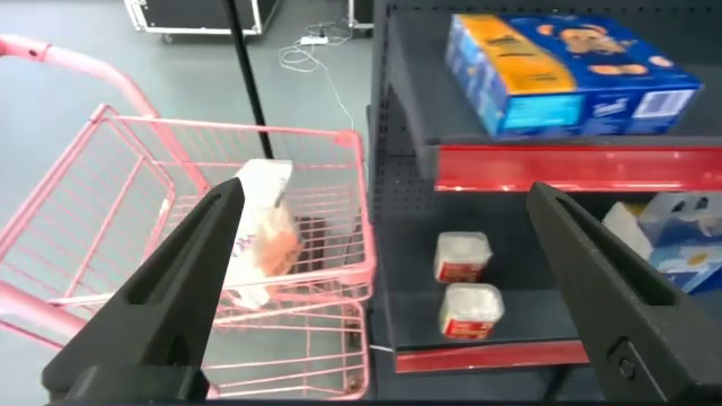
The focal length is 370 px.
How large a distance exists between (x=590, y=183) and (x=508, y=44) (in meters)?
0.137

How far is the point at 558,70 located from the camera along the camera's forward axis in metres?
0.291

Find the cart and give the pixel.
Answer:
(305, 134)

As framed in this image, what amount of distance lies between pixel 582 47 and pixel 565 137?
3.46 inches

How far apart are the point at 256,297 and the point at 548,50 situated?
463mm

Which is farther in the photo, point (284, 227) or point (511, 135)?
point (284, 227)

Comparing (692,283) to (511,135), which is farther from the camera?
(692,283)

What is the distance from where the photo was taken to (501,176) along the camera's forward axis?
1.000 ft

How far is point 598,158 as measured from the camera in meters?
0.299

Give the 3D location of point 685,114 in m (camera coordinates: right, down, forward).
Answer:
(0.295, -0.086, 0.329)

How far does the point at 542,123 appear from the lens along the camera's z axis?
11.39 inches

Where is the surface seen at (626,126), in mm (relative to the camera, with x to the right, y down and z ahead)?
(222, -68, 303)

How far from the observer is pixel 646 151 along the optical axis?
297 millimetres

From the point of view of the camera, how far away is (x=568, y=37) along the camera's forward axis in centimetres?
32.8

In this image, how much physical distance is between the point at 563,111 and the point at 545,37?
0.088 metres

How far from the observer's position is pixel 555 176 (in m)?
0.305

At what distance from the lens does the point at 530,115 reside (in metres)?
0.283
